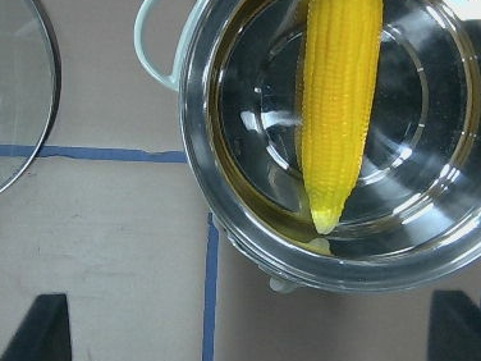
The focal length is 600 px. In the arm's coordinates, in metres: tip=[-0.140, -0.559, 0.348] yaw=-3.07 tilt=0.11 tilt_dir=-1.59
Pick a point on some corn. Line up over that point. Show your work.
Corn: at (343, 30)
Going straight down, the gripper lands at: (228, 192)
Offset right in the picture ≈ 0.079 m
Offset up in the picture ≈ 0.103 m
Picture right, in the arm's axes = (cos(yaw), sin(yaw)) = (cos(-3.07), sin(-3.07)) = (-0.997, -0.072)
Picture up, in the arm's axes = (-sin(yaw), cos(yaw)) = (0.072, -0.997)
Move = offset right × picture right + offset up × picture up = 0.079 × (-0.997, -0.072) + 0.103 × (0.072, -0.997) = (-0.071, -0.108) m
New position = tip + move = (-0.140, -0.559) + (-0.071, -0.108) = (-0.211, -0.667) m
Distance to move = √((-0.071)² + (-0.108)²) = 0.129 m
Already lined up (within 0.02 m)? 0.129 ≥ 0.02, so no
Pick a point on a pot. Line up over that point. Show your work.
Pot: at (471, 126)
Going straight down, the gripper lands at: (228, 192)
Offset right in the picture ≈ 0.170 m
Offset up in the picture ≈ 0.037 m
Picture right, in the arm's axes = (cos(yaw), sin(yaw)) = (cos(-3.07), sin(-3.07)) = (-0.997, -0.072)
Picture up, in the arm's axes = (-sin(yaw), cos(yaw)) = (0.072, -0.997)
Move = offset right × picture right + offset up × picture up = 0.170 × (-0.997, -0.072) + 0.037 × (0.072, -0.997) = (-0.167, -0.049) m
New position = tip + move = (-0.140, -0.559) + (-0.167, -0.049) = (-0.307, -0.608) m
Distance to move = √((-0.167)² + (-0.049)²) = 0.174 m
Already lined up (within 0.02 m)? 0.174 ≥ 0.02, so no
